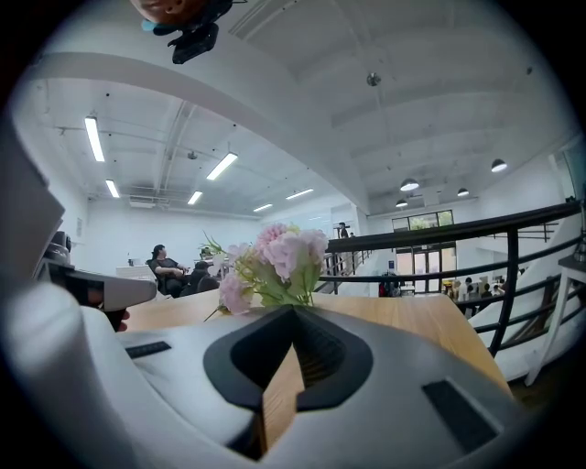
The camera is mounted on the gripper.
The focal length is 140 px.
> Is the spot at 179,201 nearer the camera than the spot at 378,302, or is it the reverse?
the spot at 378,302
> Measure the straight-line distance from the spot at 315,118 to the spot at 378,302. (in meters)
2.61m
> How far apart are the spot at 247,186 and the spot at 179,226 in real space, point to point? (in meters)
3.25m
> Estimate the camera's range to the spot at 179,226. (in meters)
4.64m
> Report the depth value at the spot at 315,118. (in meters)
1.88m
